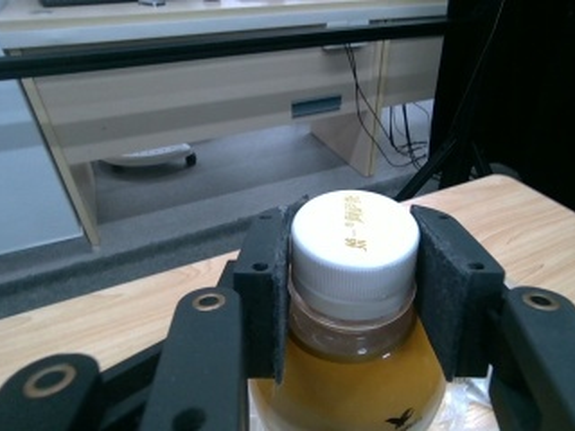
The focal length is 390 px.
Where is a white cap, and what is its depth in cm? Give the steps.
Position in the image: (354, 234)
Edge pixels: (293, 255), (415, 255)
Apparent span = 415 - 293 = 122 px
Real span ≈ 2.8 cm
Depth = focal length · real span / apparent span = 390 · 2.8 / 122 = 9.0 cm
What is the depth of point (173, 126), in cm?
132.2
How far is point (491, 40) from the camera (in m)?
1.238
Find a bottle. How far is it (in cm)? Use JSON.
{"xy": [363, 376], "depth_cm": 9.0}
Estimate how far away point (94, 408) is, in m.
0.056
